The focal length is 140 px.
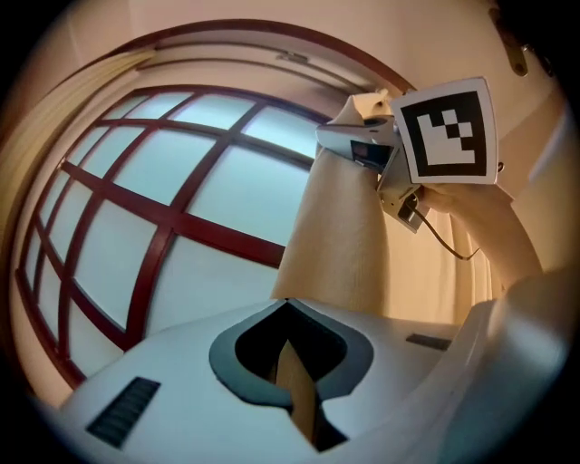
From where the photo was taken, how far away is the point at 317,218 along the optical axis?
132mm

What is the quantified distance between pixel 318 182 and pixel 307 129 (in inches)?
14.65

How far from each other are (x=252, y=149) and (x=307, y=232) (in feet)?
0.955

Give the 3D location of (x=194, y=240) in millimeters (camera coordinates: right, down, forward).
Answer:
(-166, 19, 214)

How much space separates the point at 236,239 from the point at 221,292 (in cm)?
9.4

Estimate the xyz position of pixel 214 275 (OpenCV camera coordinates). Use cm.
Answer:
(-12.5, 7.6, 20.8)

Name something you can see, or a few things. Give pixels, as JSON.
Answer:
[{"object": "curtain", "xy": [337, 240]}]

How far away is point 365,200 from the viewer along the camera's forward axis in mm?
132

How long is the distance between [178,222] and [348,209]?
0.911 ft

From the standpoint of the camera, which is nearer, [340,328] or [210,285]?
[340,328]

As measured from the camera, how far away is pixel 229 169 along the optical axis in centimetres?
27.6

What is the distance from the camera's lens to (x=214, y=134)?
292 mm

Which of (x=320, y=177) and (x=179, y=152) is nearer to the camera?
(x=320, y=177)

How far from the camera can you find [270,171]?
300 mm

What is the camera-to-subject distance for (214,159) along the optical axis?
0.273m

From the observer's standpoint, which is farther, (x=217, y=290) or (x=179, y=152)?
(x=179, y=152)

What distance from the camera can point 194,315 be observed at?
17.8 centimetres

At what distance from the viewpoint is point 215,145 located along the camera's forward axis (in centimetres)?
28.3
